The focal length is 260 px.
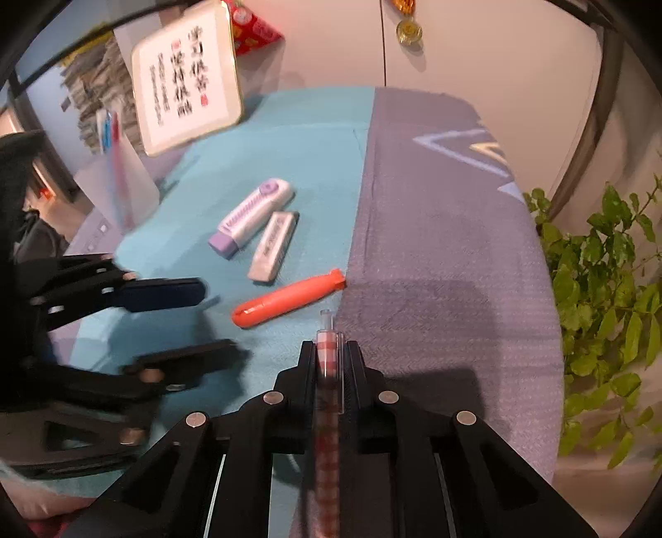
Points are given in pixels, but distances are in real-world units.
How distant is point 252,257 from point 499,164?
25.4 cm

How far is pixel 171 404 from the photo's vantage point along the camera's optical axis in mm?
121

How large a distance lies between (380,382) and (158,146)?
1.492 feet

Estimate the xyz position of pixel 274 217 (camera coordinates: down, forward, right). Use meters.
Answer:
(-0.047, 0.175, -0.039)

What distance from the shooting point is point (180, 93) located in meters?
0.261

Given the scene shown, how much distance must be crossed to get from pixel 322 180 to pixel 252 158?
0.097 meters

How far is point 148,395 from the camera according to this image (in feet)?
0.236

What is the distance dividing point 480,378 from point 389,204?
135 millimetres

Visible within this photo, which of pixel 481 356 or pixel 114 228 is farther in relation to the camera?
pixel 114 228

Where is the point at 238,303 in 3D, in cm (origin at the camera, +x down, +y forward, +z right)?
(1.3, 15.2, -5.7)

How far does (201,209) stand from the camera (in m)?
0.210

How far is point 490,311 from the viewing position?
0.424ft

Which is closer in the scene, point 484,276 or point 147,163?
point 484,276

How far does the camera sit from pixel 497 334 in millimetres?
121

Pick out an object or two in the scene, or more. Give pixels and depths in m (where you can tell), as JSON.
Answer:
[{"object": "leafy plant", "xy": [612, 289]}, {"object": "framed calligraphy sign", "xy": [188, 74]}, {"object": "red-and-white checked pen", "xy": [327, 364], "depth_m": 0.111}, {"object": "translucent pen cup", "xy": [118, 174]}]

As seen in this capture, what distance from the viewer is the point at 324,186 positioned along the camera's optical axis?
20.2 centimetres

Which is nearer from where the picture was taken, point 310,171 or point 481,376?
point 481,376

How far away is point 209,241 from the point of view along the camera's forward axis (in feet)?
0.551
